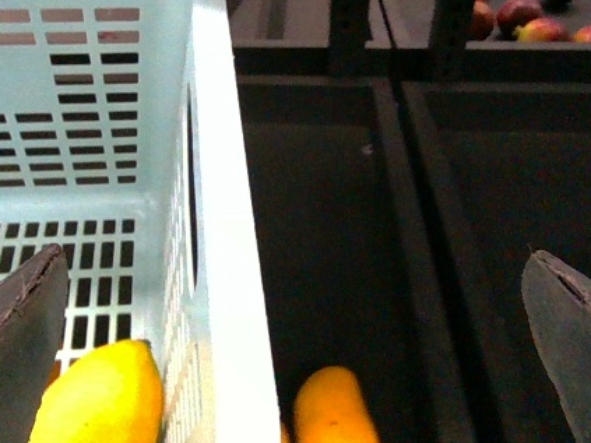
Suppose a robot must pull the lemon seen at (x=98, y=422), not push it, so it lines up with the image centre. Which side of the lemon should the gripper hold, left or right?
Right
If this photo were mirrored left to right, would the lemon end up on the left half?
No
